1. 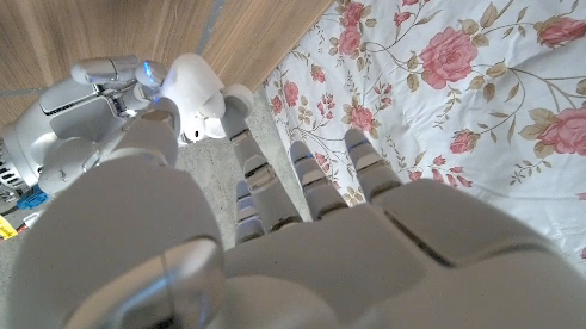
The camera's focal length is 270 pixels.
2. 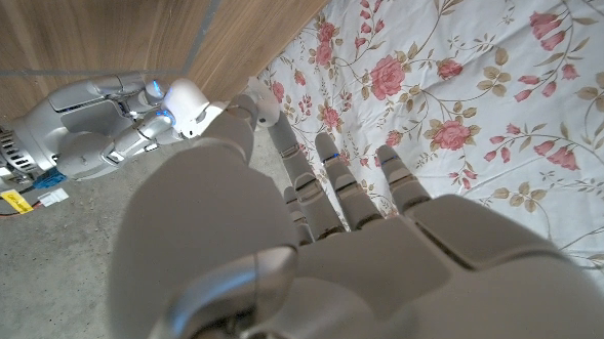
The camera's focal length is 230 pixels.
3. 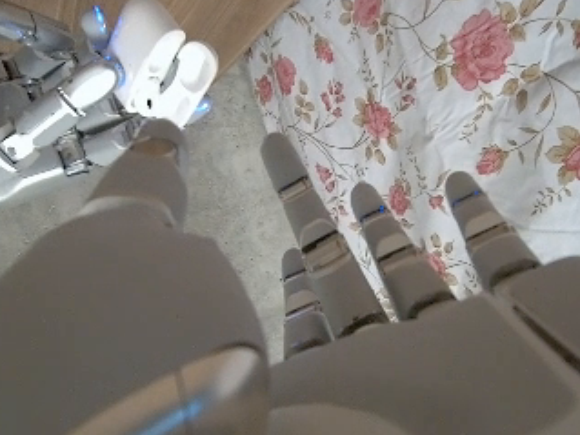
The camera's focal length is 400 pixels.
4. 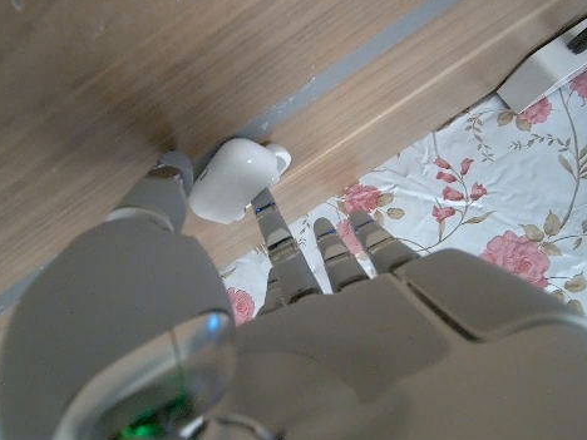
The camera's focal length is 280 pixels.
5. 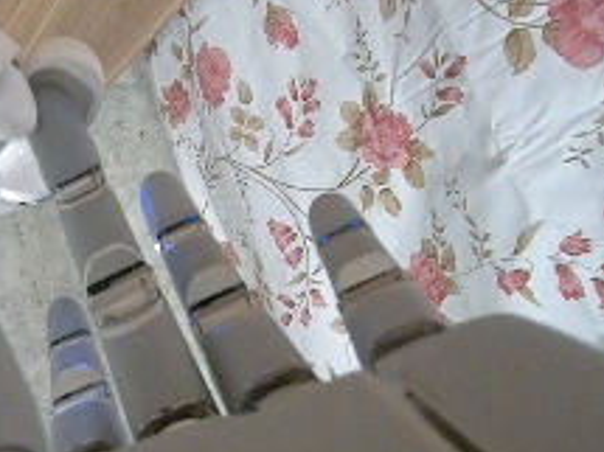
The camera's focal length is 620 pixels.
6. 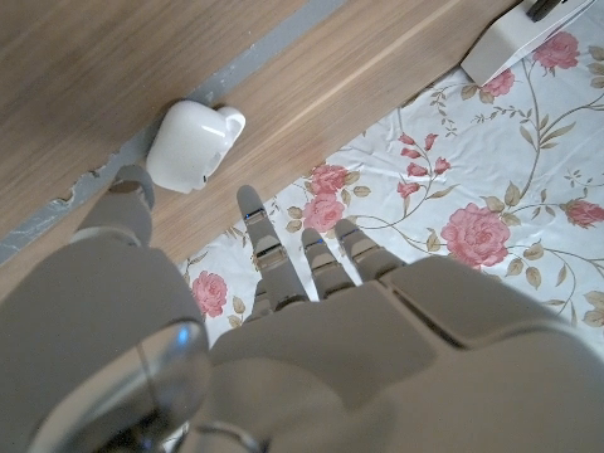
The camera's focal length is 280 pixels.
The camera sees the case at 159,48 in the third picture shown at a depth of 0.216m.
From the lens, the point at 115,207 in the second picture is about 0.629m away.
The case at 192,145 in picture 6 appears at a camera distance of 0.153m.
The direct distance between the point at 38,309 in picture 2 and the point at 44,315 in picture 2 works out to 0.020m.
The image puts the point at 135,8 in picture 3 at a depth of 0.216m.
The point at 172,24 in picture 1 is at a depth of 0.407m.
